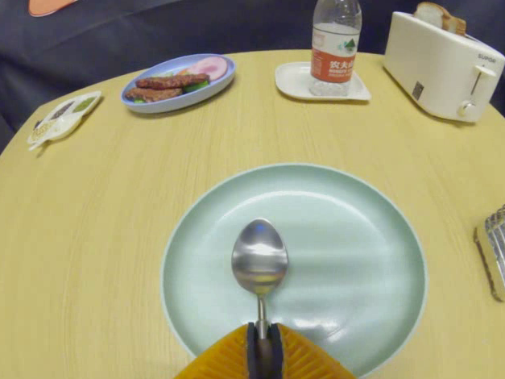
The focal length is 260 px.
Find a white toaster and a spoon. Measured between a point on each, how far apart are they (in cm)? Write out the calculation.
White toaster: pixel (443, 65), depth ≈ 22.9 cm
Spoon: pixel (260, 252), depth ≈ 18.3 cm
Difference in the image plane ≈ 35.5 cm
Depth difference = 22.9 - 18.3 = 4.6 cm
Straight-line distance = √(difference in the image plane² + depth difference²) = √(35.5² + 4.6²) = 35.8 cm
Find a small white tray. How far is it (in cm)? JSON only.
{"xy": [292, 73], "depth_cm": 39.0}
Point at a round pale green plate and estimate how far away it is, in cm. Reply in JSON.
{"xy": [349, 295], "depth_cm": 18.8}
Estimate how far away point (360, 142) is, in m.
0.296
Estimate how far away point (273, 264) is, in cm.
18.0
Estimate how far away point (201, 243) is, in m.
0.213
